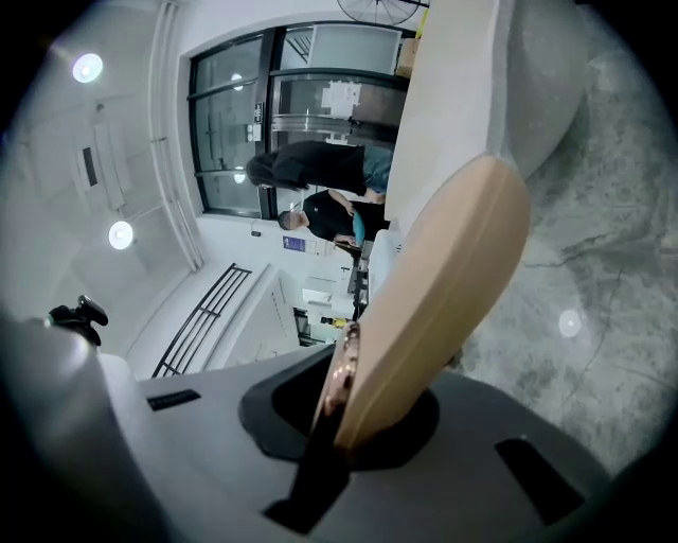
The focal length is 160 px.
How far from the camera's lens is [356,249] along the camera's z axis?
9.102 feet

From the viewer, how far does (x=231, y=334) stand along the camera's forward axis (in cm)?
229.9

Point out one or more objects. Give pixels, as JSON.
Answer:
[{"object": "handle", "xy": [445, 309]}]

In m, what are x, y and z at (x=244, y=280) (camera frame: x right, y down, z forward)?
(-2.285, 0.228, 3.378)

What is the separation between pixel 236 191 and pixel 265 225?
1080mm

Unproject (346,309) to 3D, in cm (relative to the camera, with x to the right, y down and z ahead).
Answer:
(8.9, 80.7, 330.4)

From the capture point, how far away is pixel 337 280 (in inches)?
138.93

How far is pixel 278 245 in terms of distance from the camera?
313.9cm

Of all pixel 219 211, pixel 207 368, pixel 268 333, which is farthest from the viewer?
pixel 268 333

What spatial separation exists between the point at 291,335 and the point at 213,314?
9.843ft

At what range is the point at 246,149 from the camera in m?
2.262

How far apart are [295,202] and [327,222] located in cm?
181.0

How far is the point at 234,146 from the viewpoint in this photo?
2239 millimetres

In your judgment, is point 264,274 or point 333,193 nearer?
point 333,193

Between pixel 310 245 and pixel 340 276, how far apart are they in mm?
923

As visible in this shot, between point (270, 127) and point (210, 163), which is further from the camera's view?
point (210, 163)

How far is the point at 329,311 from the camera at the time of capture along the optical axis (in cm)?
367.4

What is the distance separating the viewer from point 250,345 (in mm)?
3117
